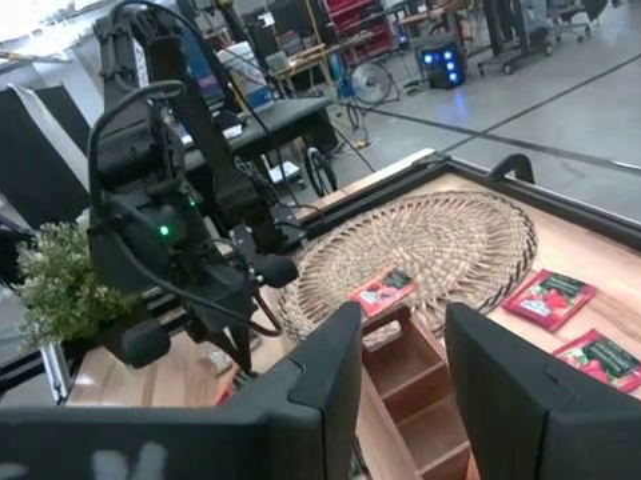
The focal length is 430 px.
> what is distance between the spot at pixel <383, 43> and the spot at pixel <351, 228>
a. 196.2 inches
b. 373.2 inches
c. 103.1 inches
a. 196.2 inches
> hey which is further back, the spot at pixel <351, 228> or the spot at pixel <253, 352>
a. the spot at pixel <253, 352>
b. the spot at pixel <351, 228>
b. the spot at pixel <351, 228>
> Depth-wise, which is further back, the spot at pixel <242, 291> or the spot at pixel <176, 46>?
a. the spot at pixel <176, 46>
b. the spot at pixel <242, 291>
a. the spot at pixel <176, 46>
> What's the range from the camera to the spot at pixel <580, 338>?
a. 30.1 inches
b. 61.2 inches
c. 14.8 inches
c. 14.8 inches
